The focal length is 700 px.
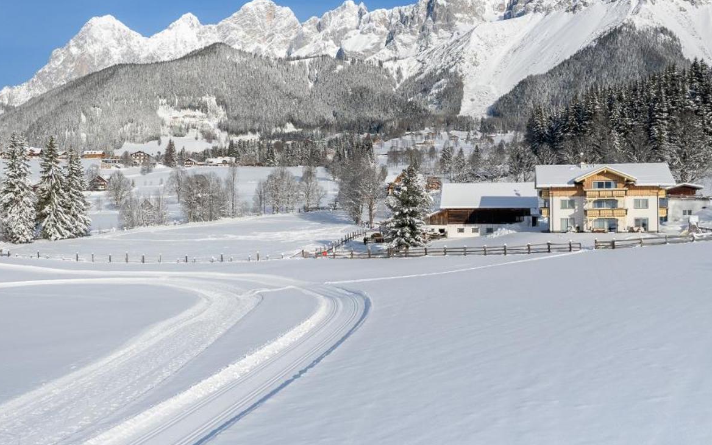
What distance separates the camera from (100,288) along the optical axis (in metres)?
37.0

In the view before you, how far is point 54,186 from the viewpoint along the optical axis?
70530mm

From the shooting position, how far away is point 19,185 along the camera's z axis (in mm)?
68558

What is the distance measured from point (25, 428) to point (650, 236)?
159 feet

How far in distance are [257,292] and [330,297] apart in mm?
4582

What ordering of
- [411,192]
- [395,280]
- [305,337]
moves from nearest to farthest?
[305,337], [395,280], [411,192]

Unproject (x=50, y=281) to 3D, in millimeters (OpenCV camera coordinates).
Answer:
(-18037, 3535, 40275)

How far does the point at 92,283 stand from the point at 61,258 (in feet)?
67.8

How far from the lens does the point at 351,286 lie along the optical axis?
3472 cm

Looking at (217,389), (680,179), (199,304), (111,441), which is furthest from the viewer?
(680,179)

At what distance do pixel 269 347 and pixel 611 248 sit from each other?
107ft

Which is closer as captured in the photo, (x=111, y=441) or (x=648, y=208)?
(x=111, y=441)

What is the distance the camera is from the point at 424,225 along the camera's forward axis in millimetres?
54657

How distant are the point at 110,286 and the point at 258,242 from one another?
3344 cm

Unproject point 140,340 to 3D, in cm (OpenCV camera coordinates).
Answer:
(-645, 352, 2074)

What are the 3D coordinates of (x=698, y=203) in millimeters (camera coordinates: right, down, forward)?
(31933, -1946, 69338)

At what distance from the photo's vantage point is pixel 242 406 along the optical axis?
13330 millimetres

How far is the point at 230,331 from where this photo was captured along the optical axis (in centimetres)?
2235

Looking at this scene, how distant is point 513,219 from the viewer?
2865 inches

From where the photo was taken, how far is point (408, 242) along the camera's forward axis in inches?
2094

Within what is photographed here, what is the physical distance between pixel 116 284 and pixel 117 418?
92.2 feet

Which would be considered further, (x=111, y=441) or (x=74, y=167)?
(x=74, y=167)
